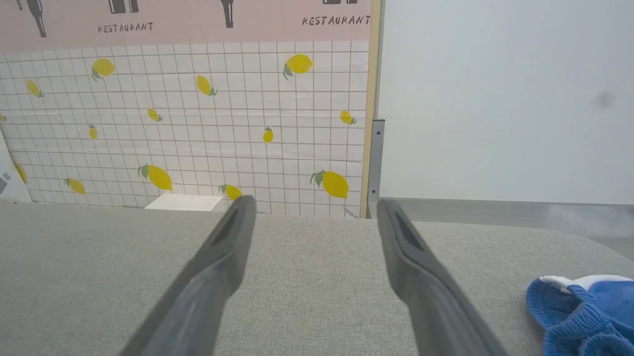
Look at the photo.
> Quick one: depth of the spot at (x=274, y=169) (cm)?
93.8 cm
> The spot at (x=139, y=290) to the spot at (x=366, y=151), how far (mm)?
689 mm
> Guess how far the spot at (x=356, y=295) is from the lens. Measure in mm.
298 mm
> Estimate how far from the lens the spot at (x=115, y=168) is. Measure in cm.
100.6 cm
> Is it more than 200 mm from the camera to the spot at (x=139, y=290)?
yes
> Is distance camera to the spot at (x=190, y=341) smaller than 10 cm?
yes
